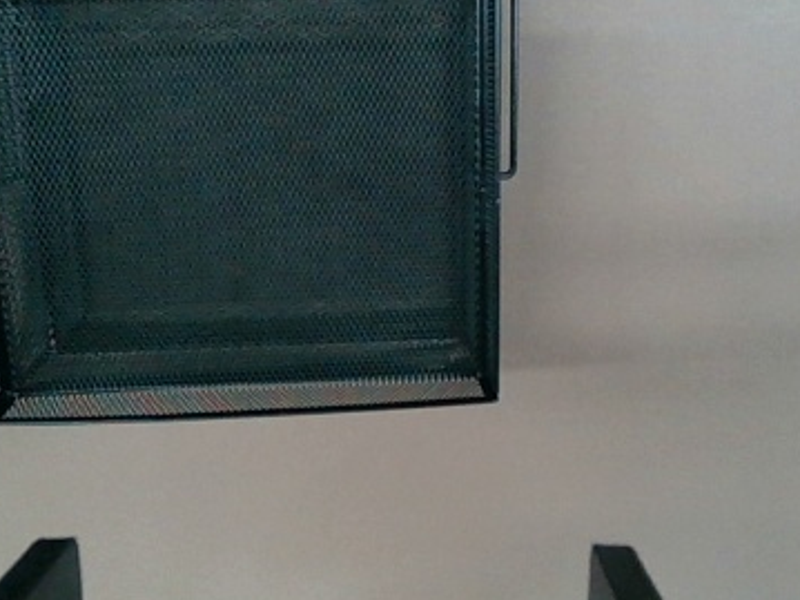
Measured left/right from the fingertips, the basket @ (212, 36) sits 9.4 centimeters to the left.
In the end effector frame, the vertical misalignment between the approach axis and the basket @ (212, 36) is 14.4 centimeters up.
Along the gripper's pointing direction, the basket @ (212, 36) lies ahead of the fingertips by 35.4 centimeters.
